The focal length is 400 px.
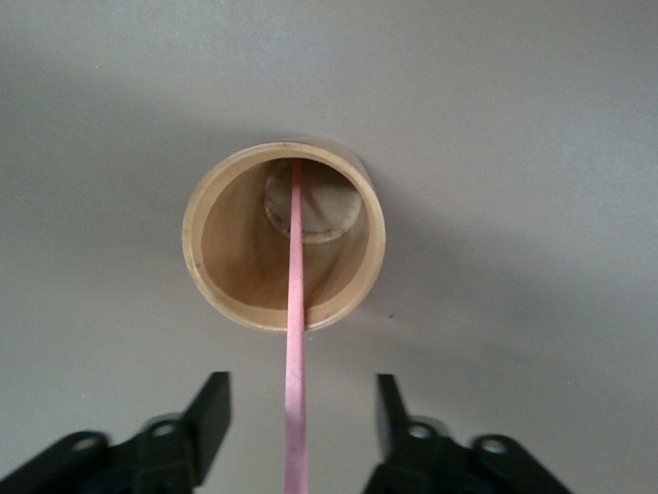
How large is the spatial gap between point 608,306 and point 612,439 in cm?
12.4

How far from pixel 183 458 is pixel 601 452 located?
1.217 ft

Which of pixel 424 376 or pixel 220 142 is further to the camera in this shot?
pixel 424 376

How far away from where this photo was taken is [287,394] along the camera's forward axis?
133 mm

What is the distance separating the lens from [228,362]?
326 mm

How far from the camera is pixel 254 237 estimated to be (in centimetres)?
23.5

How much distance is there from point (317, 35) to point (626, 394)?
35.6 centimetres

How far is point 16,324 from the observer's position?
0.33 metres

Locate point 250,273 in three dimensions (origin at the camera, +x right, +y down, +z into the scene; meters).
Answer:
(-0.042, 0.013, 0.206)

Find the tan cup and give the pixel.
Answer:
(283, 237)

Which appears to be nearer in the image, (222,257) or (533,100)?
(222,257)

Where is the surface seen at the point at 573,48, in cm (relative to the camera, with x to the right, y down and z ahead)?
(15.0, -12.4, 24.5)

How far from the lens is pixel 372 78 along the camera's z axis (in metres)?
0.26

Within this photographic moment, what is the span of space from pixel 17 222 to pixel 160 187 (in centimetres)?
12.0

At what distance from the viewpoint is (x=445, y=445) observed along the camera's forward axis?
113 millimetres

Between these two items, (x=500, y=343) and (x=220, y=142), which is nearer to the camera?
(x=220, y=142)

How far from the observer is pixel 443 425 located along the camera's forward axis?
32.9 cm

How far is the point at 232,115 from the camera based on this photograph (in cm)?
26.9
